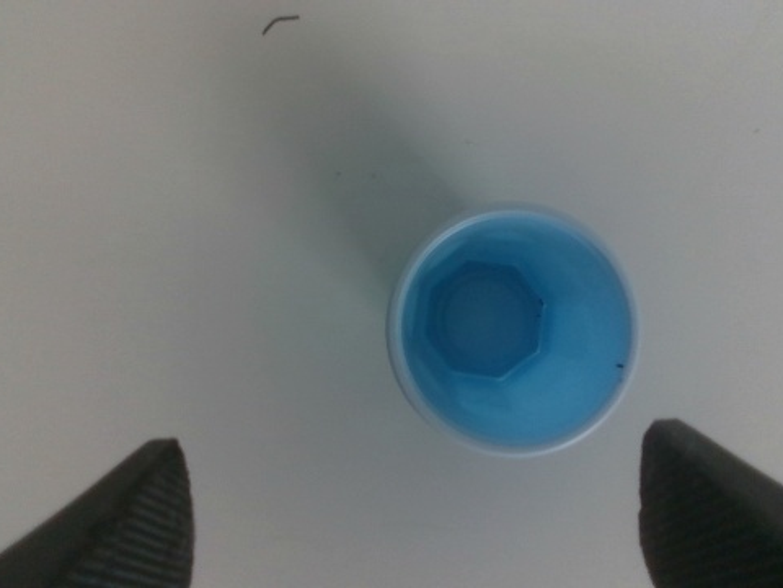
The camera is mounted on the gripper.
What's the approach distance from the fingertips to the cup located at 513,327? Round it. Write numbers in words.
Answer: six inches
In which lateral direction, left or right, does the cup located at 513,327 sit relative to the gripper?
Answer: right
